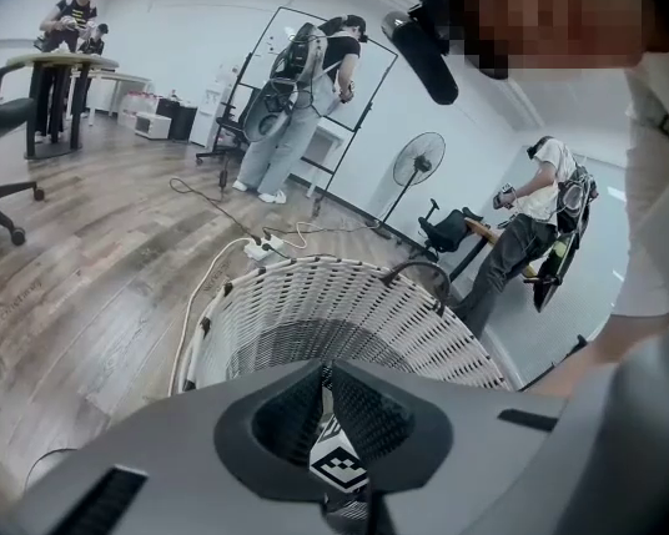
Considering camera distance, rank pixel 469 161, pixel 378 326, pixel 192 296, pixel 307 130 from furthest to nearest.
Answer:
pixel 469 161 > pixel 307 130 > pixel 192 296 > pixel 378 326

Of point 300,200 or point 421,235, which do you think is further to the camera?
point 421,235

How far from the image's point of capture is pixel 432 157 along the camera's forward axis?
2.074m

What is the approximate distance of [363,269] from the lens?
0.306m

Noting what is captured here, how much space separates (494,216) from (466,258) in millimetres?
1263

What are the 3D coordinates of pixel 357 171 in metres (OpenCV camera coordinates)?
(0.326, -1.330, 2.459)

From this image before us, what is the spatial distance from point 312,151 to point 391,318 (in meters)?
2.246

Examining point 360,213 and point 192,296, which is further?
point 360,213

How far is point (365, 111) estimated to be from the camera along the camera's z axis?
1.442 m

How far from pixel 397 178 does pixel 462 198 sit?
1.280m

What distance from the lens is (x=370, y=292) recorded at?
1.103ft

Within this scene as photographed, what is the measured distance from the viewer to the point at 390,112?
6.706ft

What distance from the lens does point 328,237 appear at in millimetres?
1425

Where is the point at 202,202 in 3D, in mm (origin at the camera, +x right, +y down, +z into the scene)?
(-757, -382, 927)

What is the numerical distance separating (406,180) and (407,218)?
0.715 m

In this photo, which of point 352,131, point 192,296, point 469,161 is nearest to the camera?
point 192,296

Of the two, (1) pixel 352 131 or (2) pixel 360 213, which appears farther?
(2) pixel 360 213

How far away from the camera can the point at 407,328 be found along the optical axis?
345mm

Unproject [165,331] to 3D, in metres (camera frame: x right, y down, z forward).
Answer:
(-0.450, 0.170, 0.384)

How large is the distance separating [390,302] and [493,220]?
3.003 metres

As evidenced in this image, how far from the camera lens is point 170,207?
74.7 centimetres

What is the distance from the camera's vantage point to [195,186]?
3.379 ft

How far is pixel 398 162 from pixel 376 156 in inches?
12.91
